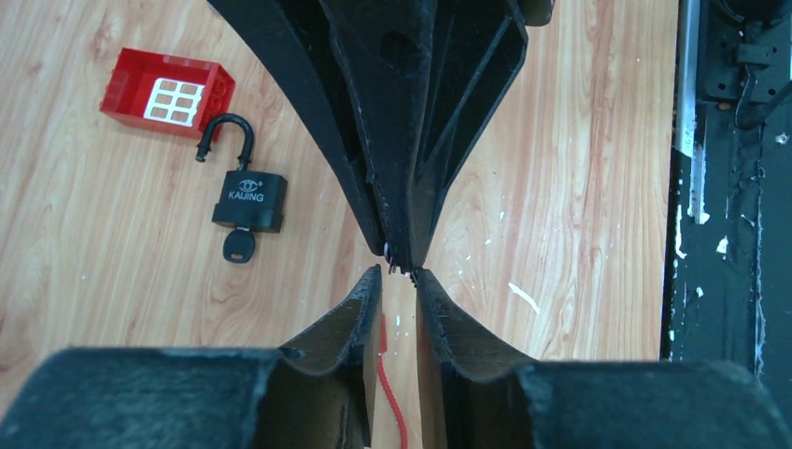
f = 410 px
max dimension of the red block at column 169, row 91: 11 cm
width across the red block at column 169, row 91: 7 cm
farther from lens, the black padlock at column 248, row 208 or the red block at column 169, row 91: the red block
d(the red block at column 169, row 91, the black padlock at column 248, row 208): 16 cm
